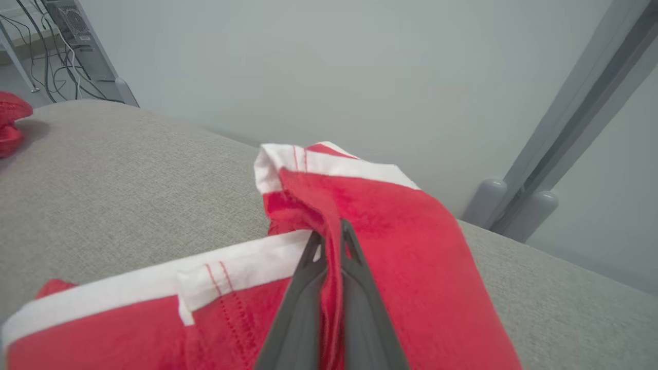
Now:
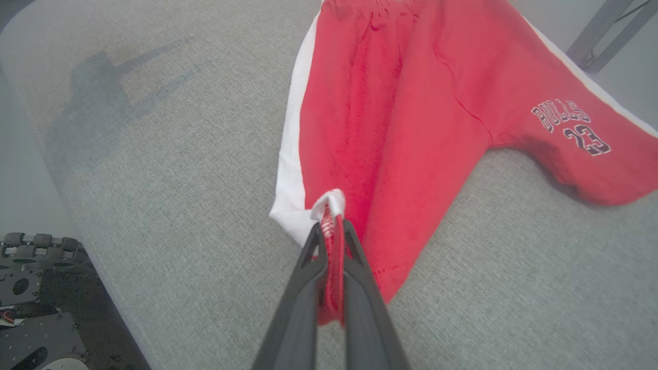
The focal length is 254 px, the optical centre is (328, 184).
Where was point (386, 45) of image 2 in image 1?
out of view
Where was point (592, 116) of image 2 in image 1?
out of view
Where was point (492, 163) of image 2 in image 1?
out of view
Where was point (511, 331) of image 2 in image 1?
out of view
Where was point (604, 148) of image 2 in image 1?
out of view
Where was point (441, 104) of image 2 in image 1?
out of view
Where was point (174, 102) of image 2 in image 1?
out of view
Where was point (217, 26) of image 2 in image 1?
out of view
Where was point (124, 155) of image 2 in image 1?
out of view
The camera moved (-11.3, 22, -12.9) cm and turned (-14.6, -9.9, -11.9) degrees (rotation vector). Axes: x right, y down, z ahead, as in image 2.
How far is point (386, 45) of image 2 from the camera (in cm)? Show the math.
Match in image 1: out of view, so can't triangulate
Depth by eye ≈ 21.1 cm
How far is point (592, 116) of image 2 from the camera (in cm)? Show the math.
Match in image 1: out of view, so can't triangulate
Depth by eye ≈ 17.1 cm
